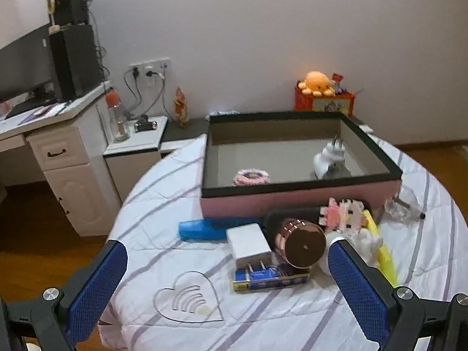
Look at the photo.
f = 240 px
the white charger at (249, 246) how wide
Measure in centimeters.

The white charger at (249, 246): about 4.0 centimeters.

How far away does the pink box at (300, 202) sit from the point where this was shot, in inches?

About 11.3 inches from the camera.

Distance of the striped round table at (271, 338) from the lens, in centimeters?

17.5 centimeters.

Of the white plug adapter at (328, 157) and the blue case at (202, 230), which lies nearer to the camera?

That's the blue case.

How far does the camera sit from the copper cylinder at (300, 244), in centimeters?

20.9 centimeters, roughly.

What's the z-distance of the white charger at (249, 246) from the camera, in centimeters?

24.5 centimeters from the camera.

